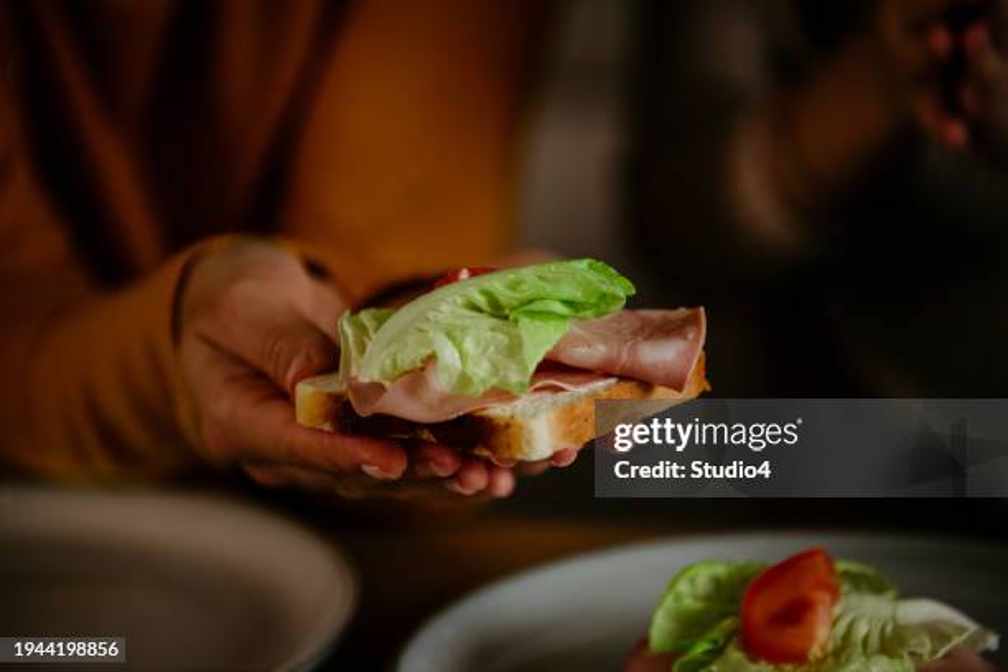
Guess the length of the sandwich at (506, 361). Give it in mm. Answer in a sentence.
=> The longest measurement of the sandwich at (506, 361) is around 124 mm.
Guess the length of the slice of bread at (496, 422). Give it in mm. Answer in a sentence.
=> The longest measurement of the slice of bread at (496, 422) is around 124 mm.
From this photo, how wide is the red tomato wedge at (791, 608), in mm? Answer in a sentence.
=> To fit around the red tomato wedge at (791, 608), the fingers should spread 28 mm.
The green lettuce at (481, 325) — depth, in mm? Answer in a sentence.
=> The z-distance from the camera to the green lettuce at (481, 325) is 457 mm.
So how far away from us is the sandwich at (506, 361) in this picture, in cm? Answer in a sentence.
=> The sandwich at (506, 361) has a depth from the camera of 45.2 cm.
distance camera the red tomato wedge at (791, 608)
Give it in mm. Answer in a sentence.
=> From the lens, the red tomato wedge at (791, 608) is about 483 mm away.
